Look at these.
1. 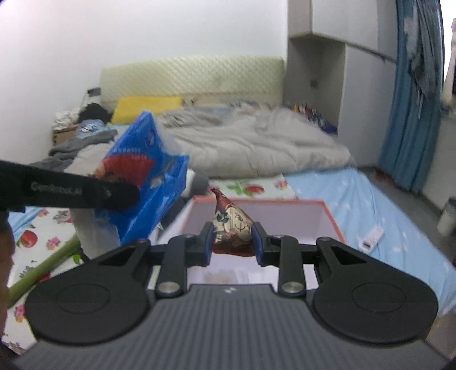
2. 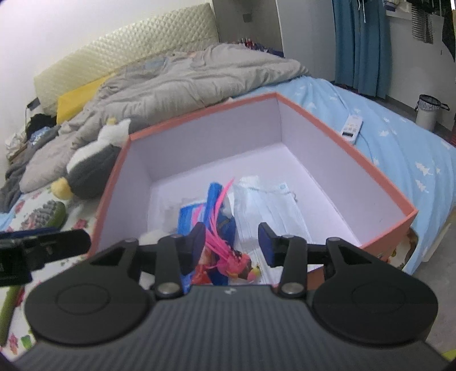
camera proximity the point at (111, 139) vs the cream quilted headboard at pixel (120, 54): The point at (111, 139).
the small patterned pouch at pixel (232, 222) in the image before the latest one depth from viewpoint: 5.4 in.
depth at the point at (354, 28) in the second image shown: 56.1 in.
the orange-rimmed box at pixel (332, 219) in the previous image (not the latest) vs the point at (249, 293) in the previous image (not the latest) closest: The point at (249, 293) in the previous image (not the latest).
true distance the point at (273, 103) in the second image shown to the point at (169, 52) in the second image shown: 65.3 in.
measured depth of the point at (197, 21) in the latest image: 60.2 in.
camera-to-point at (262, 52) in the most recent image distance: 38.5 in.
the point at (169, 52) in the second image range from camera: 62.7 in.
